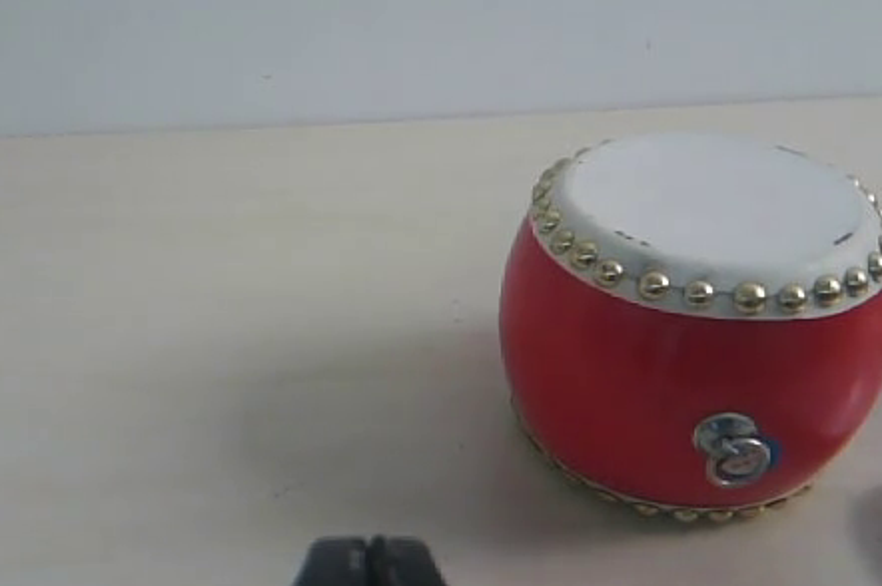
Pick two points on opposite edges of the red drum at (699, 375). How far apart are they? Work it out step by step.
True size ≈ 13.8 cm
Endpoints: (699, 136), (699, 517)
Size in the image = 517 - 136 = 381 px
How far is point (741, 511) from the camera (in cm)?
34.2
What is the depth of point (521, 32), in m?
0.61
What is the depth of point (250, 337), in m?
0.45
